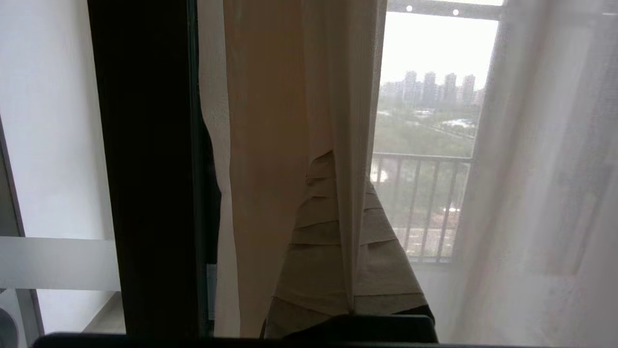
If you measured from the camera, would the surface at (188, 290) or the surface at (104, 231) be closer?
the surface at (188, 290)
Give me the range from the camera to the surface at (192, 202).
33.3 cm
I want to know how far the surface at (81, 249) is from the camera.
35.5 cm
From where this photo was taken, how far away is the surface at (128, 207)?
31.2 cm
Estimate the distance from the camera to the surface at (148, 233).
32.3 cm
